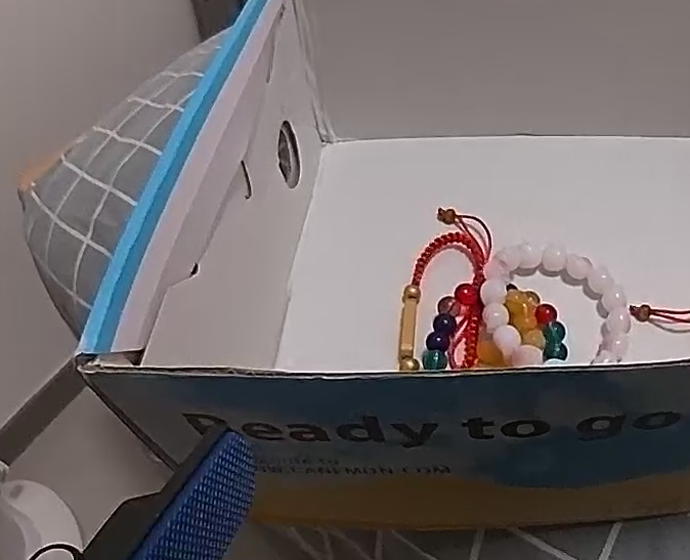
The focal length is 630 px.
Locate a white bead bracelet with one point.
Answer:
(571, 284)

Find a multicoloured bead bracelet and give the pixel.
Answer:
[511,336]

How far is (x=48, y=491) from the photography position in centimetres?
85.9

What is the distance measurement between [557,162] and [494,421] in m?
0.23

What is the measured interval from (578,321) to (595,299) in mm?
16

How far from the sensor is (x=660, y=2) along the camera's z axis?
0.886 ft

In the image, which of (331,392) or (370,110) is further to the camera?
(370,110)

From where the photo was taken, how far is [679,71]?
0.975ft

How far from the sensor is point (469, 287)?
26.9 centimetres

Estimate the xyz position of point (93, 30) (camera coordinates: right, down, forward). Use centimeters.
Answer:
(-36.5, -33.0, 77.6)

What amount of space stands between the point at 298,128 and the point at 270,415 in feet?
0.69

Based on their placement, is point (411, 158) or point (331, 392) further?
point (411, 158)

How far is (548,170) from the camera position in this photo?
326 millimetres

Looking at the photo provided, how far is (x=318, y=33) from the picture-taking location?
0.32m

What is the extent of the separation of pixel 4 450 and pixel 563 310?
38.45 inches

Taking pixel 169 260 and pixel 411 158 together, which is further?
pixel 411 158

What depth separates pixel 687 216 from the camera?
0.941 feet

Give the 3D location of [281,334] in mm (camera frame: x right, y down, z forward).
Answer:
(-30, 24, 287)

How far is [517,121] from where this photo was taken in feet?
1.12
